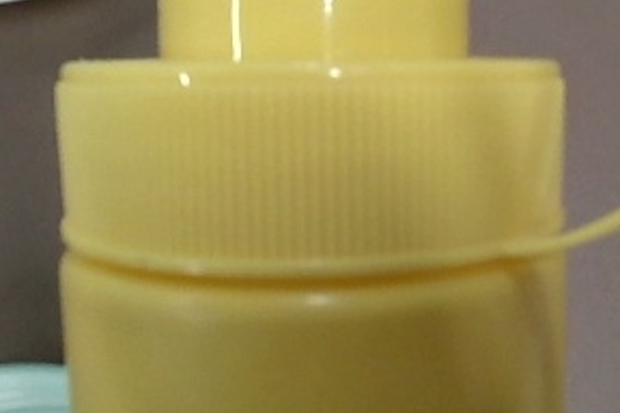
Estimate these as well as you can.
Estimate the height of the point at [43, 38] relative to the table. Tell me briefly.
It's 0.0 centimetres up.

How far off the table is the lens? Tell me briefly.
The camera is at 33.4 centimetres.

